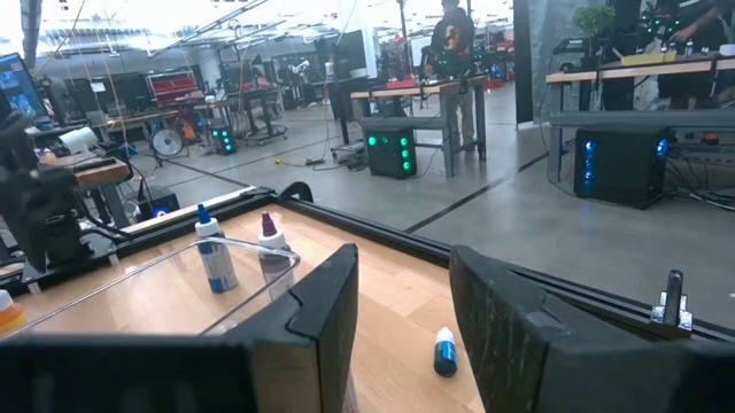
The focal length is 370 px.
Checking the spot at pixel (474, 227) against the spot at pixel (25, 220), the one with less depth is the spot at pixel (25, 220).
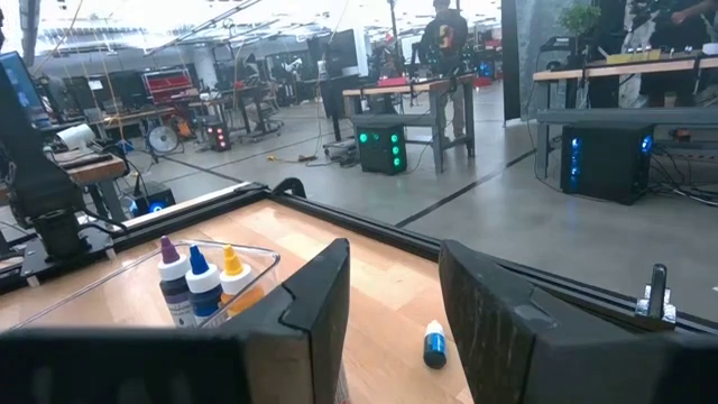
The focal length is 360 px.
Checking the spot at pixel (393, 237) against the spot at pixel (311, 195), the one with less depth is the spot at pixel (393, 237).
